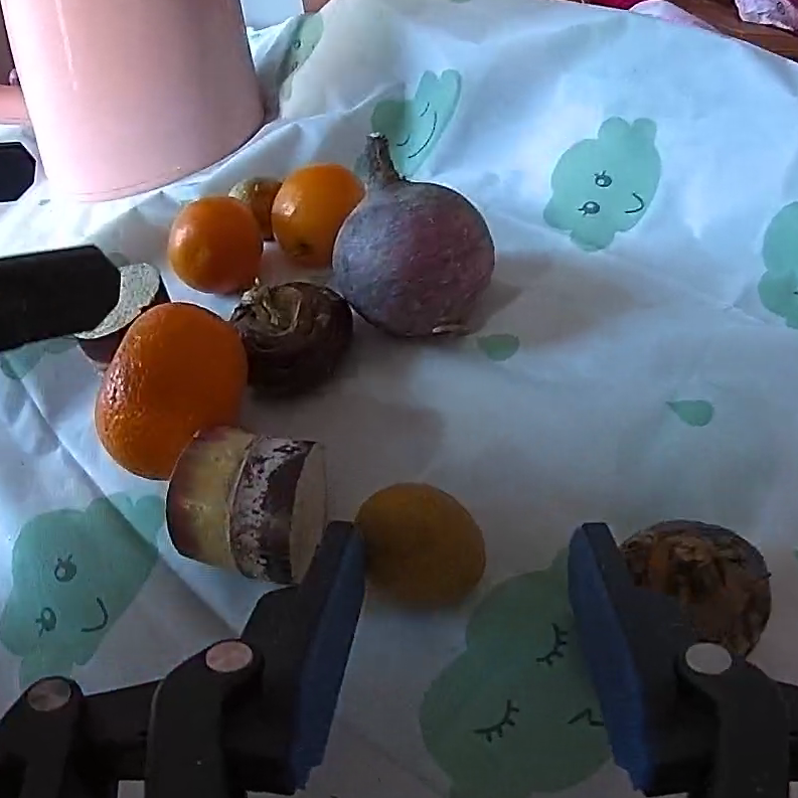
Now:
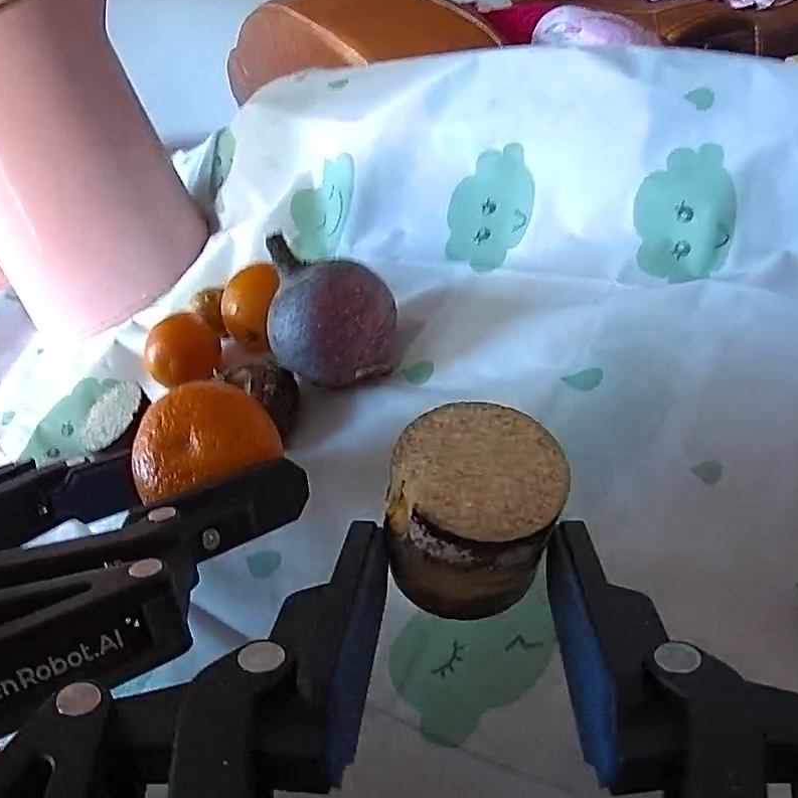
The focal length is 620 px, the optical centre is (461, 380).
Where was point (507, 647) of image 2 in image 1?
[571, 721]
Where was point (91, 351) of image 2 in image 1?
[100, 216]
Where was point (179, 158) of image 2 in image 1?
[250, 32]
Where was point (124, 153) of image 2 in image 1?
[199, 7]
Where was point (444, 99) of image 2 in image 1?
[579, 48]
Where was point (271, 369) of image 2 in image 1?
[327, 296]
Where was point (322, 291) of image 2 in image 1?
[425, 220]
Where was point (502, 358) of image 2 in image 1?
[602, 358]
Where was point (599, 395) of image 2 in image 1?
[705, 435]
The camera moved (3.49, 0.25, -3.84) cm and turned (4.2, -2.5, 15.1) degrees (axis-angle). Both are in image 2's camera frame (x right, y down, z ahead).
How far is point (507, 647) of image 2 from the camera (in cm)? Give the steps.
Same point in image 1: (571, 721)
Lens distortion: too large to triangulate
Estimated depth ≈ 14.6 cm
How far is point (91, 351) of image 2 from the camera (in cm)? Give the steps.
Same point in image 1: (100, 216)
Lens distortion: too large to triangulate
Estimated depth ≈ 31.7 cm
